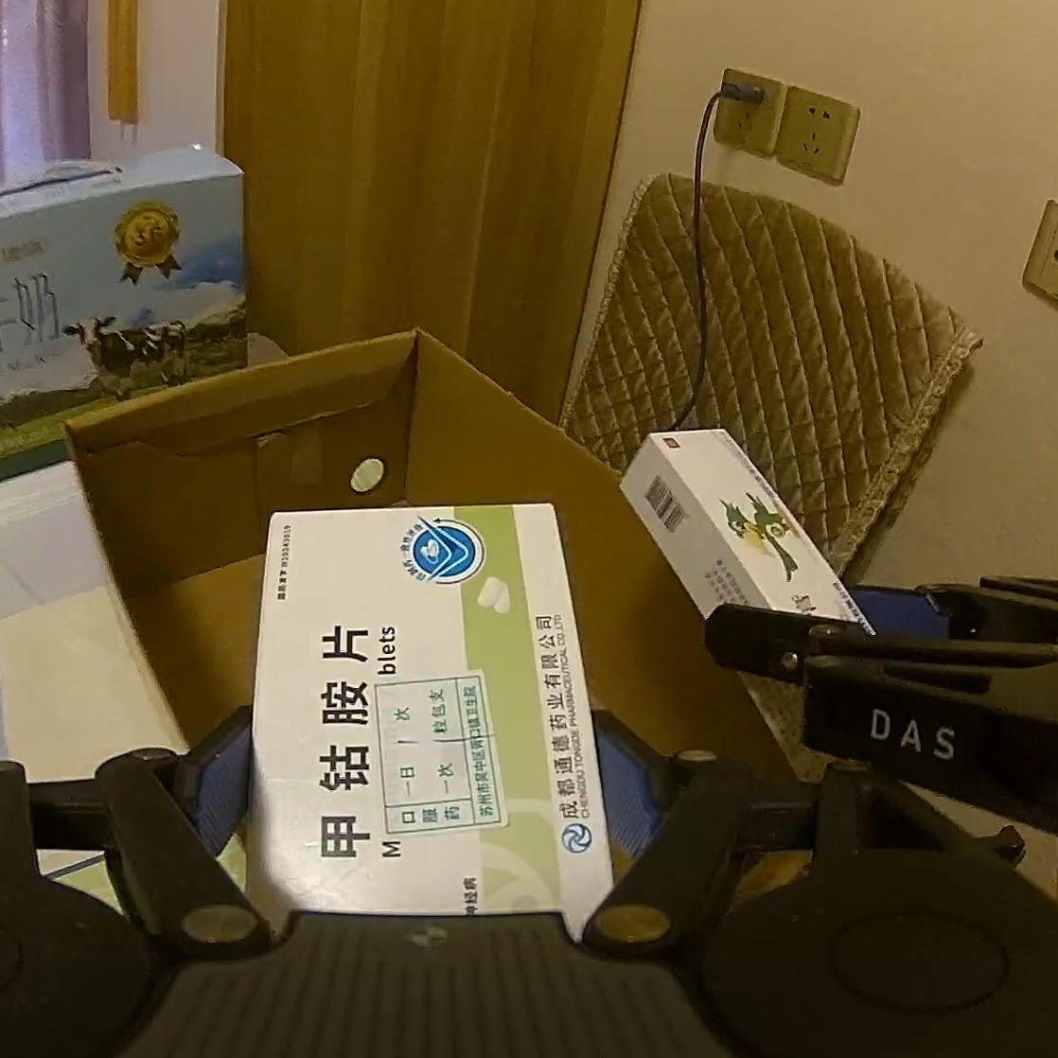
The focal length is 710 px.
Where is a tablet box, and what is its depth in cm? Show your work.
Position in the image: (424, 694)
Edges: (253, 713), (591, 721)
Size in pixels = sqrt((591 - 253)^2 + (721 - 713)^2) = 338 px
Actual size: about 6.9 cm
Depth = focal length * actual size / size in pixels = 710 * 6.9 / 338 = 14.5 cm
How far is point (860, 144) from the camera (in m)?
0.517
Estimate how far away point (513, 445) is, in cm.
37.0
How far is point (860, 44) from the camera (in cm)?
46.1
